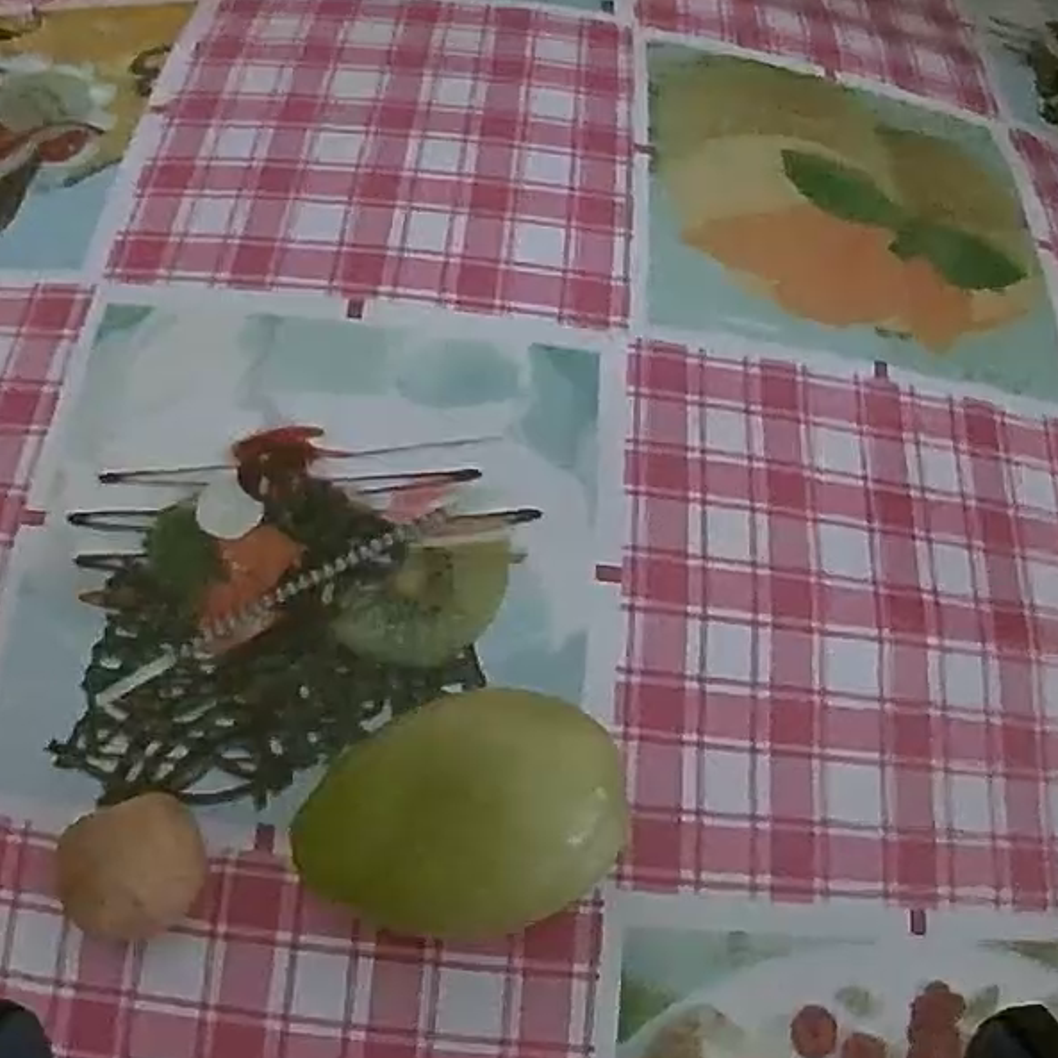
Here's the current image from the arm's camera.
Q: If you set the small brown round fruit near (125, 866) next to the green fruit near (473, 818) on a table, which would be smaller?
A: the small brown round fruit
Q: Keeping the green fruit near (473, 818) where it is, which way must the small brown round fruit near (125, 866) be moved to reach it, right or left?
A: right
